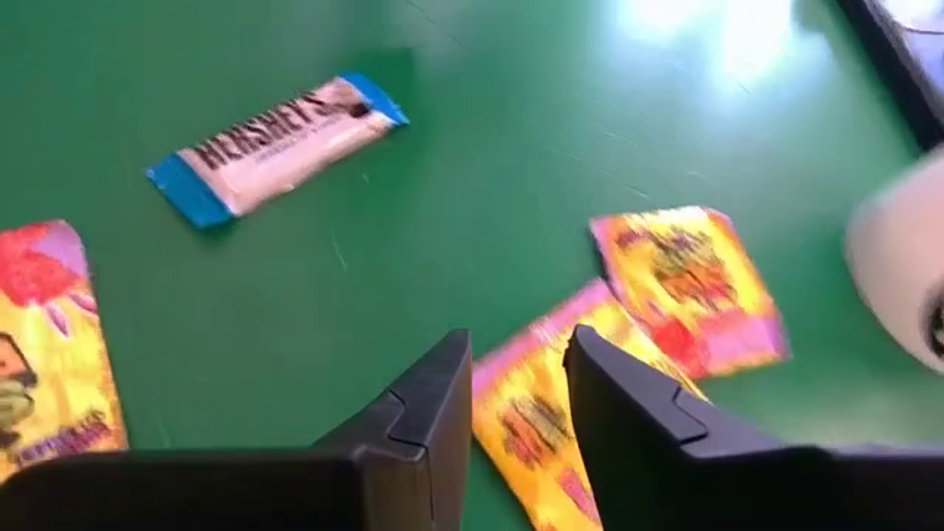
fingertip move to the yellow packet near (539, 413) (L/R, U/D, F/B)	right: 9 millimeters, down: 50 millimeters, forward: 42 millimeters
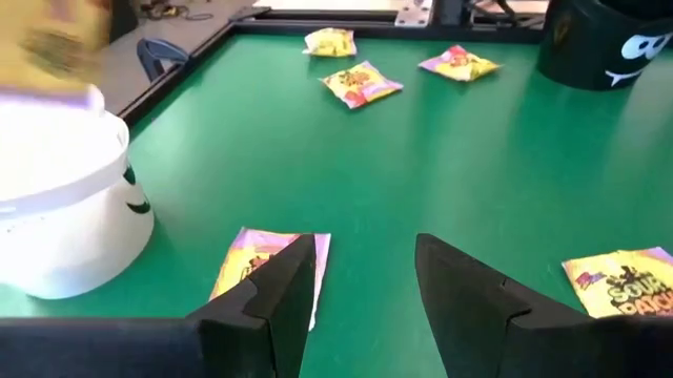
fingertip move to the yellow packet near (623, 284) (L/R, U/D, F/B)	right: 178 millimeters, down: 78 millimeters, forward: 94 millimeters
